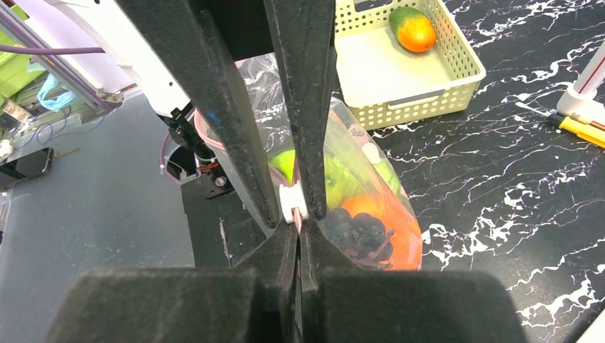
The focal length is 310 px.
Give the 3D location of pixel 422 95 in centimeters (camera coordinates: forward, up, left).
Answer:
(45.6, 11.7, -17.7)

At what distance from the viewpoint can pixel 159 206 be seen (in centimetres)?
55.8

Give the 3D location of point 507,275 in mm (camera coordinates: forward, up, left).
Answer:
(385, -126, -257)

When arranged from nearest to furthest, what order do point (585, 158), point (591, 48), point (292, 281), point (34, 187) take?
point (292, 281) < point (585, 158) < point (591, 48) < point (34, 187)

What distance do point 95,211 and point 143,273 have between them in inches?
26.47

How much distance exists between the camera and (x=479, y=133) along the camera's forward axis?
49.3 cm

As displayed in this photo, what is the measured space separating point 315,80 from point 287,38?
0.014 meters

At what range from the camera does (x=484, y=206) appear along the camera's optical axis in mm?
434

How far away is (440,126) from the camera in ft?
1.688

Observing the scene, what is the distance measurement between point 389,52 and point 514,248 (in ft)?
1.385

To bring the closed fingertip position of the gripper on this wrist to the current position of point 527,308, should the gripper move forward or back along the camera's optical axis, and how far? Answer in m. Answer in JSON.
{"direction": "forward", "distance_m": 0.215}

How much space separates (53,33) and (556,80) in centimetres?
93.9

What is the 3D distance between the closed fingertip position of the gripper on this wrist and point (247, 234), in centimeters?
36.5

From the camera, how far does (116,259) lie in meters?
0.522

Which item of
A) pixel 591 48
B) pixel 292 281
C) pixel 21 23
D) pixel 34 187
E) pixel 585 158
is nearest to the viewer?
pixel 292 281

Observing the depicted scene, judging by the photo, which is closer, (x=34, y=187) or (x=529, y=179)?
(x=529, y=179)

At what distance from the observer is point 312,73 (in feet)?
0.295

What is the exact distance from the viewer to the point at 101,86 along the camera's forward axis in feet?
2.410

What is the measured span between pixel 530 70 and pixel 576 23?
0.146m

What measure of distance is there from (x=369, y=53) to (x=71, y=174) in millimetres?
677

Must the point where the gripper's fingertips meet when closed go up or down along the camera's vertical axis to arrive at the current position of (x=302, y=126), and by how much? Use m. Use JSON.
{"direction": "up", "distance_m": 0.034}

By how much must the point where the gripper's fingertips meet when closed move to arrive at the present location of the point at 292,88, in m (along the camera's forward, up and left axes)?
(-0.058, 0.044, 0.001)

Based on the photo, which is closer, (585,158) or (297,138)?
(297,138)

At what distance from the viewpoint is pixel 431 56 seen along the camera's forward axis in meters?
0.593

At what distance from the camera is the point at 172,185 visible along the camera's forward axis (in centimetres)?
57.7

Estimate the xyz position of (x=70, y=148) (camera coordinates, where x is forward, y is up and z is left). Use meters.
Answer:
(0.697, 0.060, 0.528)

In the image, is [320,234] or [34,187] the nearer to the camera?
[320,234]
